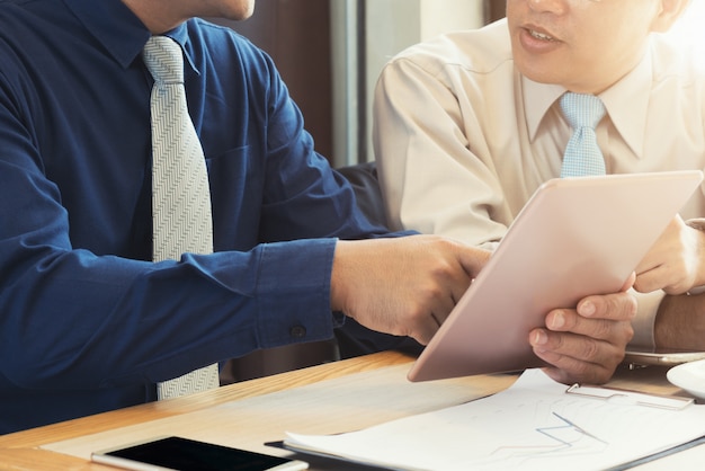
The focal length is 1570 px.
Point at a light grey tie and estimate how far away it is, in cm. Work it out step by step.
Pixel: (177, 185)
Edges: (163, 36), (194, 391)
Apparent span = sqrt((194 - 163)^2 + (391 - 36)^2) = 356 px
Physical span: about 41.6 cm
Distance from the camera = focal length * physical span / apparent span = 1570 * 41.6 / 356 = 183.5 cm
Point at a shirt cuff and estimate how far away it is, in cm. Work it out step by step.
Pixel: (645, 320)
Edges: (641, 350), (651, 292)
Apparent span = sqrt((651 - 641)^2 + (350 - 292)^2) = 59 px
Physical span: about 6.8 cm
Distance from the camera = focal length * physical span / apparent span = 1570 * 6.8 / 59 = 180.9 cm
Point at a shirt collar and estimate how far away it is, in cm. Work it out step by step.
Pixel: (613, 98)
Edges: (524, 104), (648, 103)
Apparent span = sqrt((648 - 524)^2 + (104 - 103)^2) = 124 px
Physical span: about 17.1 cm
Distance from the camera = focal length * physical span / apparent span = 1570 * 17.1 / 124 = 216.5 cm
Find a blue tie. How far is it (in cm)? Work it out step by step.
Pixel: (582, 135)
Edges: (582, 94), (582, 176)
Apparent span = 176 - 94 = 82 px
Physical span: about 11.0 cm
Distance from the camera = focal length * physical span / apparent span = 1570 * 11.0 / 82 = 210.6 cm
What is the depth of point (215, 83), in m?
1.99
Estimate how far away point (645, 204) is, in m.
1.48
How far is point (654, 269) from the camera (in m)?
1.74
